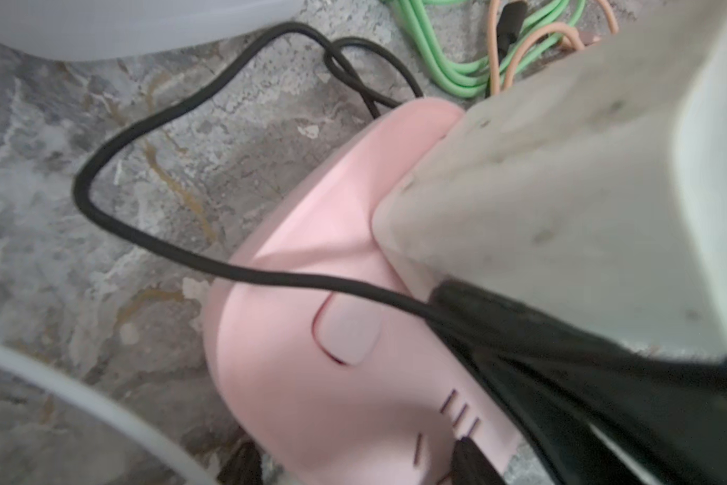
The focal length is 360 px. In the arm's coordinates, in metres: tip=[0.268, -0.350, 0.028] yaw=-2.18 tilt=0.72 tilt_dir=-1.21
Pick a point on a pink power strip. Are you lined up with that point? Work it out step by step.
Pink power strip: at (338, 378)
Going straight down, the gripper lands at: (352, 461)
Offset right in the image: about -0.010 m
Offset up in the image: about 0.023 m
Image right, in the arm's axes = (cos(yaw), sin(yaw)) = (cos(-2.18), sin(-2.18)) = (-0.572, -0.820)
Image up, in the arm's axes = (-sin(yaw), cos(yaw)) = (0.820, -0.572)
Move = offset right * image right + offset up * image up = -0.010 * (-0.572, -0.820) + 0.023 * (0.820, -0.572) = (0.025, -0.005) m
New position = tip + move = (0.268, -0.350) + (0.025, -0.005) = (0.293, -0.355) m
Length of the move = sqrt(0.025^2 + (-0.005)^2) = 0.025 m
Lined up (within 0.02 m)? 0.025 >= 0.02, so no
